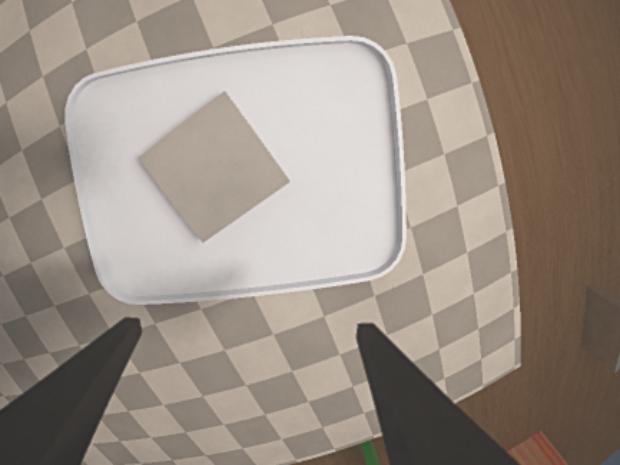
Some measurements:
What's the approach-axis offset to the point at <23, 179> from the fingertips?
9.2 cm.
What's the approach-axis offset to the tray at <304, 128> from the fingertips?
9.7 cm.
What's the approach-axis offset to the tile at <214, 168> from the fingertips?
8.5 cm.
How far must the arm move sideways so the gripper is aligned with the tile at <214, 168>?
2.3 cm left.
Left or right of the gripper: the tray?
Right.
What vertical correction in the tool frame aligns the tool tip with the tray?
6.1 cm up.
